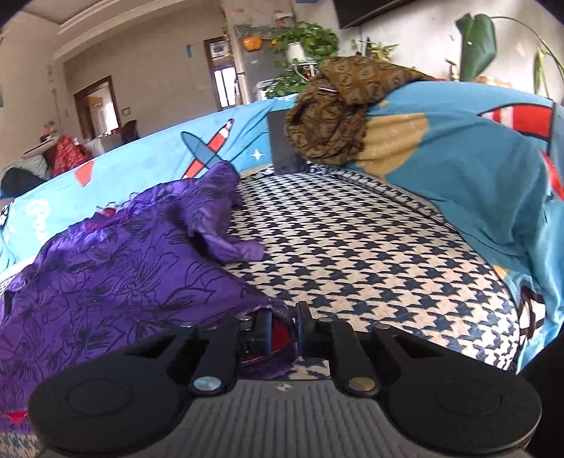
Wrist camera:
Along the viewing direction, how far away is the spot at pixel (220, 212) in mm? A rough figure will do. About 284 mm.
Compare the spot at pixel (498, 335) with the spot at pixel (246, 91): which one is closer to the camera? The spot at pixel (498, 335).
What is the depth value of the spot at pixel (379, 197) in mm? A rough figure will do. About 355 mm.
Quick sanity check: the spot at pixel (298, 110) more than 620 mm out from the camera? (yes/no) No.
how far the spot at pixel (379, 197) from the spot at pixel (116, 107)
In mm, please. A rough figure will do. About 4777 mm.
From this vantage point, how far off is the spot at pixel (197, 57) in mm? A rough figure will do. About 3353 mm.
